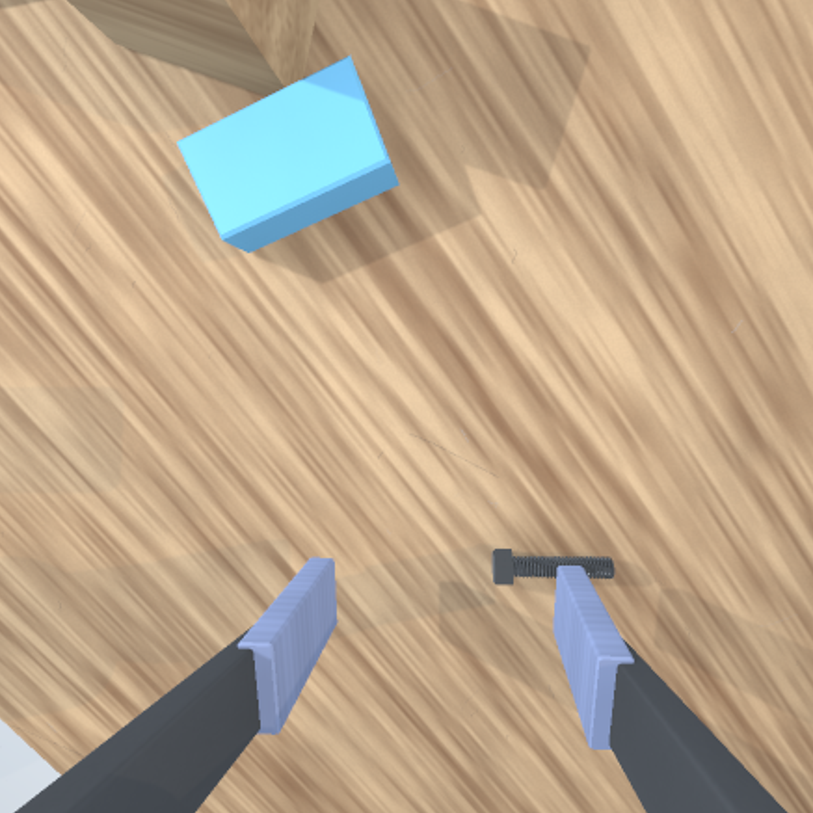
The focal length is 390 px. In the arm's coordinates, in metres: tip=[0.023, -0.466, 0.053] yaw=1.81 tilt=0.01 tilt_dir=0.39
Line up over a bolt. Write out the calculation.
Bolt: pixel (546, 566)
Spot straight below the gripper: (448, 559)
Offset right in the picture ≈ 0.036 m
Offset up in the picture ≈ 0.003 m
Picture right, in the arm's axes = (cos(yaw), sin(yaw)) = (cos(1.81), sin(1.81)) = (-0.237, 0.972)
Picture up, in the arm's axes = (-sin(yaw), cos(yaw)) = (-0.972, -0.237)
Move = offset right · picture right + offset up · picture up = 0.036 · (-0.237, 0.972) + 0.003 · (-0.972, -0.237) = (-0.011, 0.034) m
New position = tip + move = (0.023, -0.466) + (-0.011, 0.034) = (0.012, -0.432) m
Distance to move = √((-0.011)² + 0.034²) = 0.036 m
Lined up before moving (within 0.02 m)? 0.036 ≥ 0.02, so no
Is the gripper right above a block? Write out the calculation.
Block: pixel (291, 159)
Spot straight below the gripper: (448, 559)
Offset right in the picture ≈ -0.045 m
Offset up in the picture ≈ 0.131 m
Picture right, in the arm's axes = (cos(yaw), sin(yaw)) = (cos(1.81), sin(1.81)) = (-0.237, 0.972)
Picture up, in the arm's axes = (-sin(yaw), cos(yaw)) = (-0.972, -0.237)
Move = offset right · picture right + offset up · picture up = -0.045 · (-0.237, 0.972) + 0.131 · (-0.972, -0.237) = (-0.117, -0.075) m
New position = tip + move = (0.023, -0.466) + (-0.117, -0.075) = (-0.094, -0.541) m
Distance to move = √((-0.117)² + (-0.075)²) = 0.139 m
Lined up (within 0.02 m)? 0.139 ≥ 0.02, so no
